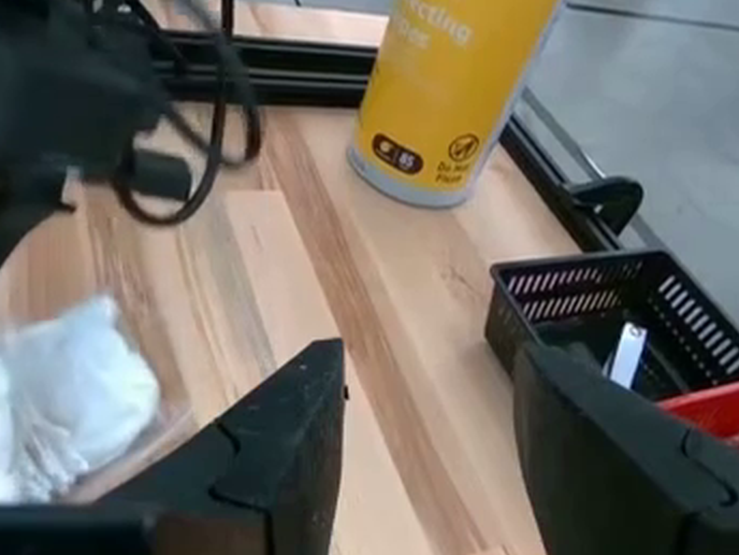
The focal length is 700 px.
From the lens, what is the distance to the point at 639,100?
304.5cm

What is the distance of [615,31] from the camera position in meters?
3.61

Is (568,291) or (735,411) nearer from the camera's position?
(735,411)

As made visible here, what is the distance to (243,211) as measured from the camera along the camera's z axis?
46.7 centimetres

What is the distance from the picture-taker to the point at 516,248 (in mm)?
529

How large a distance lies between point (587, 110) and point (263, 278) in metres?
2.67

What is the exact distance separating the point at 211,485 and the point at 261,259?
0.38 m

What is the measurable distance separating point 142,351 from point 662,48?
12.664 feet

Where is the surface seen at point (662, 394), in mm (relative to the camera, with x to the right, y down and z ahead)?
(190, 75, 458)

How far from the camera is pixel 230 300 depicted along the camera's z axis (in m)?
0.41

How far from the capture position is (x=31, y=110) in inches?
8.39

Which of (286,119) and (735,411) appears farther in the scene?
(286,119)

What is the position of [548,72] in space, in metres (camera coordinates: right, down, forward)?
(0.771, -0.884, 2.981)

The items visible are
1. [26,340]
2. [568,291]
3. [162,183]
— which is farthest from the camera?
[568,291]

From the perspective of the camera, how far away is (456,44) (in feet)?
1.44

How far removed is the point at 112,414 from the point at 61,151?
0.14 metres

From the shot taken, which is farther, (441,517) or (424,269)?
(424,269)

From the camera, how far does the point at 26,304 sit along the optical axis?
1.200 feet

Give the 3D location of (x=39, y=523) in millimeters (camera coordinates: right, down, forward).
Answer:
(-17, 13, 36)

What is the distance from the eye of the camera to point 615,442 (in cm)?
7.3

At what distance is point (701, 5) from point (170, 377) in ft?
16.34

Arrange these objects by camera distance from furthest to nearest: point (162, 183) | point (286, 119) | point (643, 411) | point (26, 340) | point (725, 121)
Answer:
point (725, 121) > point (286, 119) > point (26, 340) > point (162, 183) > point (643, 411)

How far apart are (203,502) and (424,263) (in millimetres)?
429
